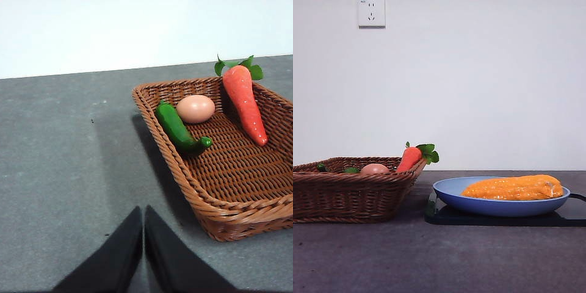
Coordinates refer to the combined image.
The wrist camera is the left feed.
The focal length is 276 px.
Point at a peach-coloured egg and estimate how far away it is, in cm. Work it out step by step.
Location: (194, 108)
Edge pixels: (189, 95), (202, 122)
Size in pixels = √((202 - 189)² + (122 - 95)²) = 30 px
Physical size ≈ 4.6 cm
Distance = focal length × physical size / size in pixels = 276 × 4.6 / 30 = 42.3 cm
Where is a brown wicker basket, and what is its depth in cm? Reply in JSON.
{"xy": [261, 178], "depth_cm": 31.5}
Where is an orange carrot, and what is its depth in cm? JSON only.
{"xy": [246, 101], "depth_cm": 39.8}
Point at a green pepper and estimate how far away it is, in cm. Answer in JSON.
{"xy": [179, 128], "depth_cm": 36.6}
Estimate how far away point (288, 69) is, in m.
0.70
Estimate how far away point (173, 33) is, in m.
0.73
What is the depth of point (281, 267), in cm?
23.4
